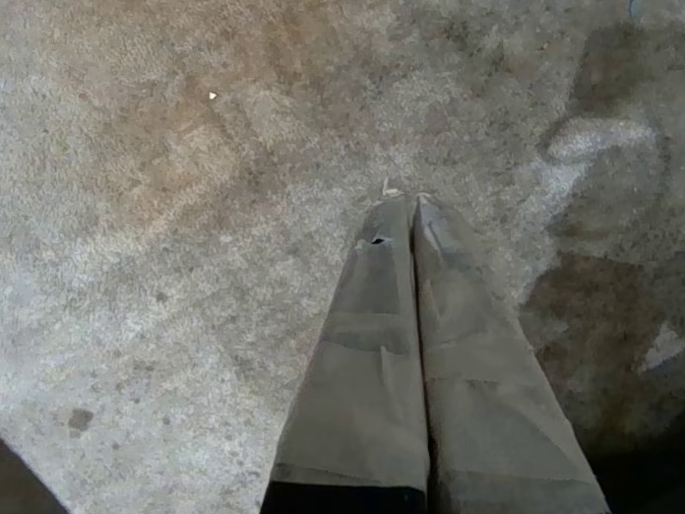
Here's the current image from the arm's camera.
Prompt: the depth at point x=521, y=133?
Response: 45.6 cm

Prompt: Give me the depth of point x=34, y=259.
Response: 49.7 cm

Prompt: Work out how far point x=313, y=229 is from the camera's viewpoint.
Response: 48.2 cm

